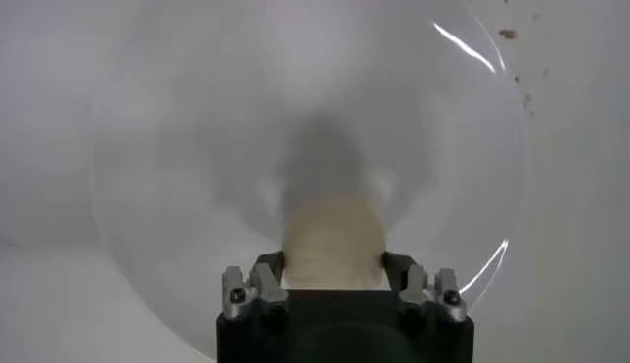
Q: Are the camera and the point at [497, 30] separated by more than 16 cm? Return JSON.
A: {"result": true}
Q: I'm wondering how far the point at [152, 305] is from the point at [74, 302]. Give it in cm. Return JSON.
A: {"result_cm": 5.6}
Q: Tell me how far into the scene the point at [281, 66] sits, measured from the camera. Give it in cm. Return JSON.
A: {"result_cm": 24.7}
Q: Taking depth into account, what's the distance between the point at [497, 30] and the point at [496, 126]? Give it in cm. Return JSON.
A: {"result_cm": 8.7}
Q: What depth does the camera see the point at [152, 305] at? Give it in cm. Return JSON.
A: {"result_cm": 23.7}
